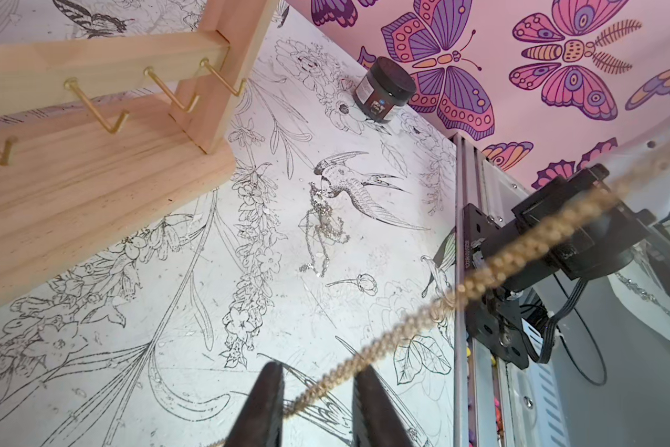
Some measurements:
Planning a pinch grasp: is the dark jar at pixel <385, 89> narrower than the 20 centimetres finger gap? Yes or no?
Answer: Yes.
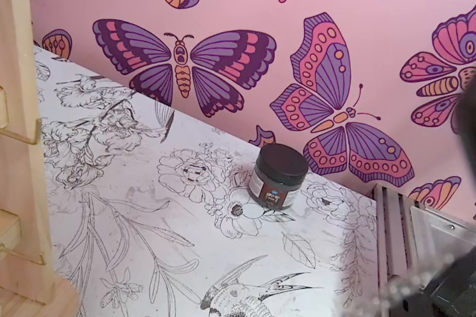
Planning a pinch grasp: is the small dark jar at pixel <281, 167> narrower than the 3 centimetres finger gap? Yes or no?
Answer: No.
